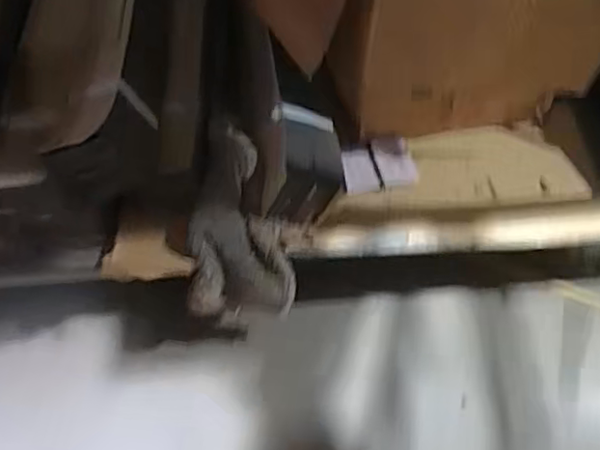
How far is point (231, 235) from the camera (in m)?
0.726
